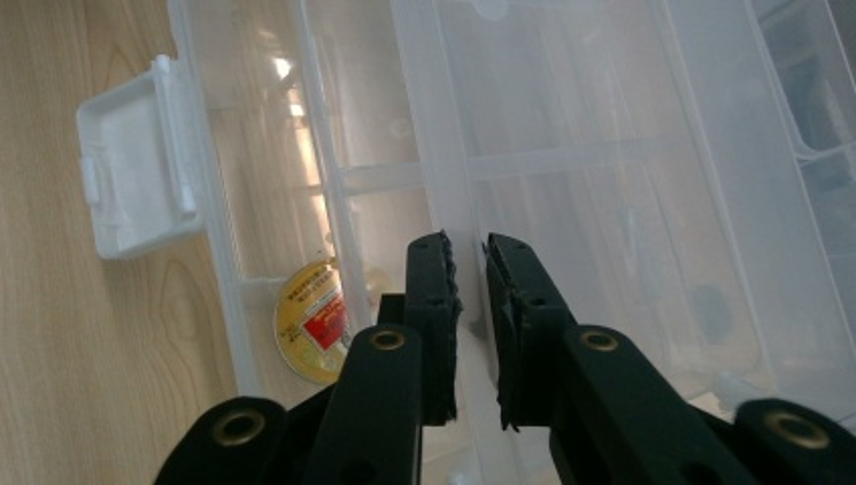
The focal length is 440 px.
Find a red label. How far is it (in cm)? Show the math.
Location: (326, 324)
Endpoints: (318, 309), (341, 332)
Apparent size = sqrt((341 - 318)^2 + (332 - 309)^2) = 33 px
Physical size ≈ 1.7 cm
Depth = focal length * physical size / apparent size = 440 * 1.7 / 33 = 22.7 cm
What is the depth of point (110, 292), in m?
0.223
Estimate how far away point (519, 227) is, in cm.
16.8
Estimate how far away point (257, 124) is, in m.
0.268
